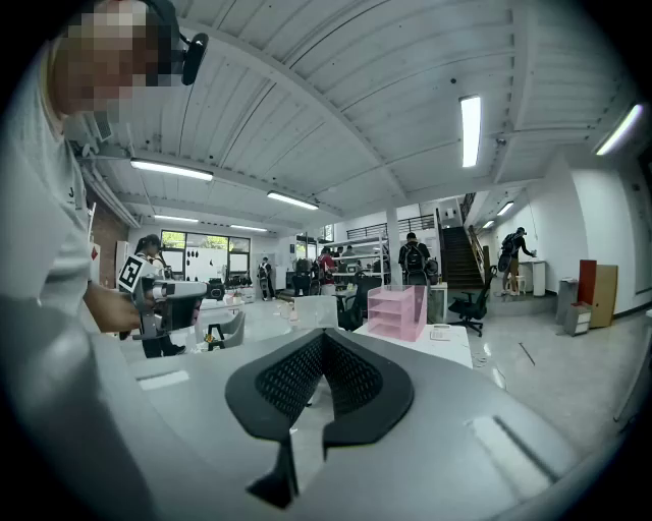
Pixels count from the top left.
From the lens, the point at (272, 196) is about 265.3 cm away.
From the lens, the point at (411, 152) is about 194.4 cm away.
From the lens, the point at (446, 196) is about 276.8 cm away.
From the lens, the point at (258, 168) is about 232.8 cm away.
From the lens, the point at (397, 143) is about 181.5 cm away.
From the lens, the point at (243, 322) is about 127.5 cm away.
